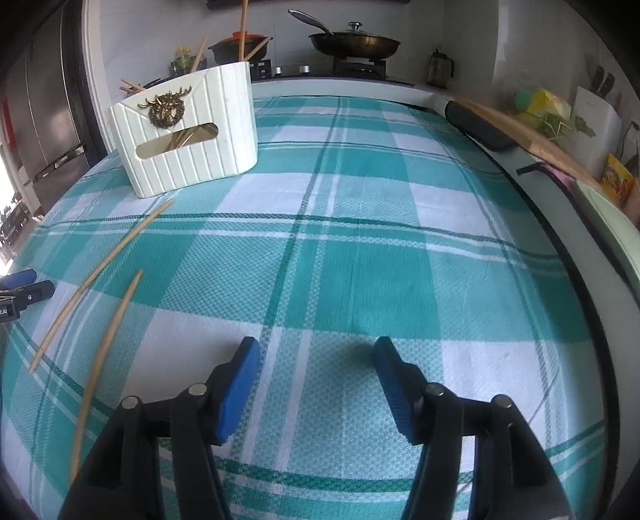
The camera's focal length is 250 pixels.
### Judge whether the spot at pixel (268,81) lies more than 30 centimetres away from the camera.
yes

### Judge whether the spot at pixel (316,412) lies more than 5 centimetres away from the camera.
yes

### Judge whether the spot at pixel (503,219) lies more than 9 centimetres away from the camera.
yes

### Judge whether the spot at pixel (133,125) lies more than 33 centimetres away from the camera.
no

